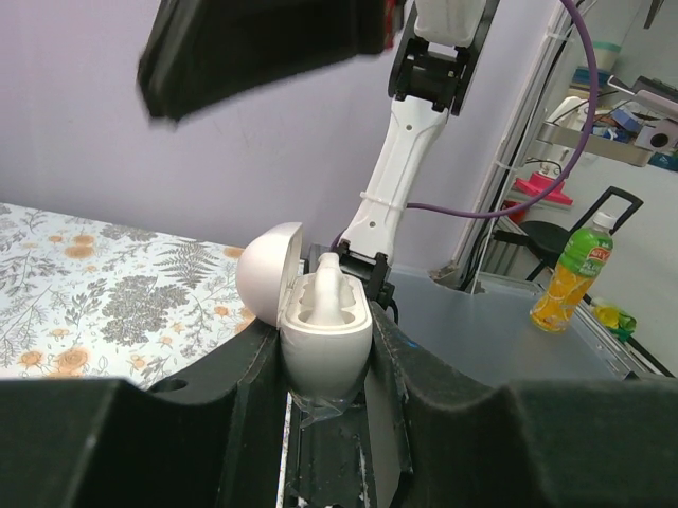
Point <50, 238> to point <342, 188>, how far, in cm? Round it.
It comes to 48 cm.

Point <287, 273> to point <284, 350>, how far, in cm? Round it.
It comes to 2 cm.

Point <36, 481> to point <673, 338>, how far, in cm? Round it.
It comes to 276 cm.

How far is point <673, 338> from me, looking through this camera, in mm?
Roughly 2101 mm.

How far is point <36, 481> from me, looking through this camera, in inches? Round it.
That's 1 in.

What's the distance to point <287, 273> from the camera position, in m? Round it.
About 0.11 m.

